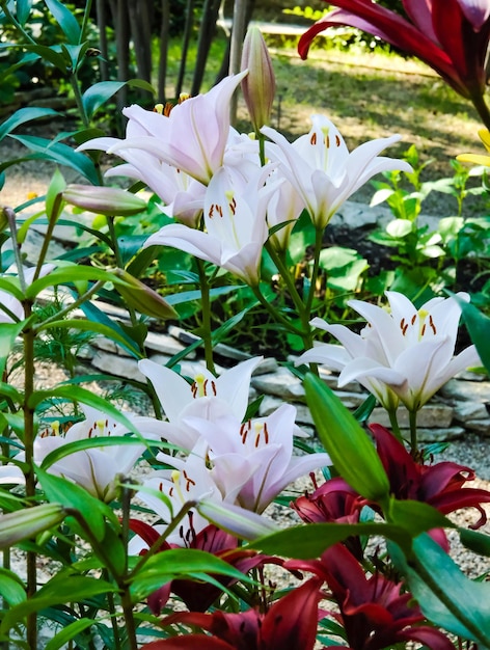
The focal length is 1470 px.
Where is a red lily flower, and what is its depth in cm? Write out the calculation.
Location: (253, 625)
Opposite edges: (141, 648), (318, 615)
Apparent span = sqrt((318 - 141)^2 + (648 - 615)^2) = 180 px
Real span: about 13.9 cm
Distance = focal length * real span / apparent span = 1470 * 13.9 / 180 = 113.5 cm
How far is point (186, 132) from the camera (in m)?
1.48
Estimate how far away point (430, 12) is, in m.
1.21
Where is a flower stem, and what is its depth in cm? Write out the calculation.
Location: (206, 316)
Opposite edges: (200, 260), (211, 372)
Apparent span = sqrt((211 - 200)^2 + (372 - 260)^2) = 113 px
Real span: about 12.1 cm
Distance = focal length * real span / apparent span = 1470 * 12.1 / 113 = 157.4 cm
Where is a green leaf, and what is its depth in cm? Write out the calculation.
Location: (323, 537)
Opposite edges: (248, 545), (404, 529)
Apparent span = sqrt((404 - 248)^2 + (545 - 529)^2) = 157 px
Real span: about 11.1 cm
Distance = focal length * real span / apparent span = 1470 * 11.1 / 157 = 103.9 cm
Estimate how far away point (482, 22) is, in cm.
116.8
